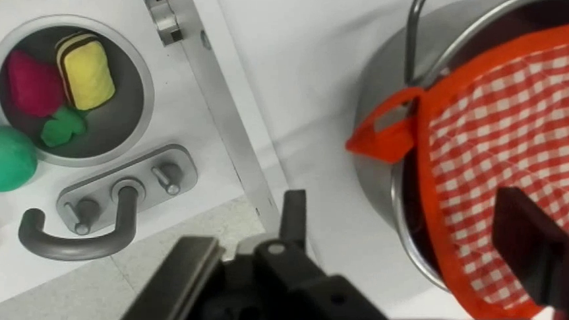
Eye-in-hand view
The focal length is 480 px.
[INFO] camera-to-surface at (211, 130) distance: 0.596 meters.
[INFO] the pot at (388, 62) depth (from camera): 0.195 meters.
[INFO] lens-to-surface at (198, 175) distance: 0.609 meters.
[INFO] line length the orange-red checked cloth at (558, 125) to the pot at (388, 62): 0.069 meters.
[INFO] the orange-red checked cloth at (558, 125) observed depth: 0.175 meters.
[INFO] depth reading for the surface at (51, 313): 1.125 meters.
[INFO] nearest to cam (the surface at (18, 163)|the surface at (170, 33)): The surface at (170, 33).
